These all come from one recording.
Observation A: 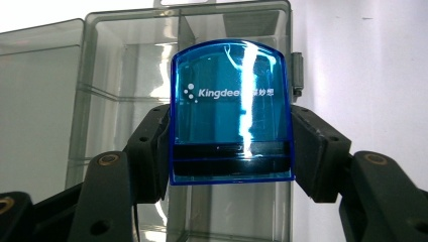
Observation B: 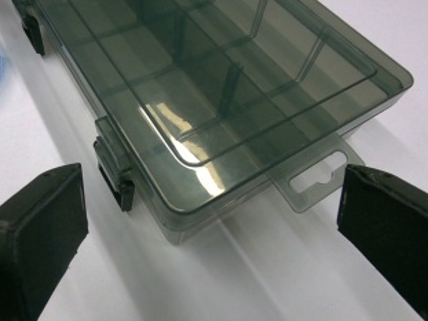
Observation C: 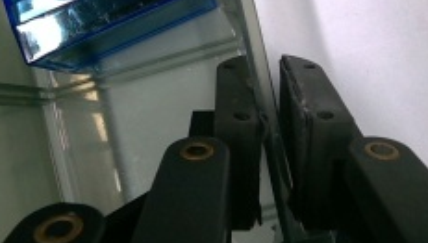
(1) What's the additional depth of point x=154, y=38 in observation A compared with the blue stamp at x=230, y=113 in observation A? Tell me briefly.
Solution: About 85 mm further away.
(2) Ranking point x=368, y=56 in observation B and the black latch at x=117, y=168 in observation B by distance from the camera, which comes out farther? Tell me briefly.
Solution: Point x=368, y=56 in observation B is deeper.
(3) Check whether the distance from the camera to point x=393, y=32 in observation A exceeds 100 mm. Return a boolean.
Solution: true
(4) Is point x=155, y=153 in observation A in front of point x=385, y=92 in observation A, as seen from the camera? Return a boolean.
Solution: true
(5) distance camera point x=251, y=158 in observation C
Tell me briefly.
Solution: 76 mm or so.
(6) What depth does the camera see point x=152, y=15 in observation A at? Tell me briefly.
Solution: I'd say 138 mm.
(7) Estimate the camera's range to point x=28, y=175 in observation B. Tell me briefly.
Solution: It's about 139 mm away.
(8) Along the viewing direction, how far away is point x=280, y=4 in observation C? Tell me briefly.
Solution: 113 mm from the camera.
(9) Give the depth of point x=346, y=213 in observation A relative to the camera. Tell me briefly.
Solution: 67 mm.
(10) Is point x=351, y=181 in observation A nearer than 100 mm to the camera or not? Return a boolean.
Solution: true
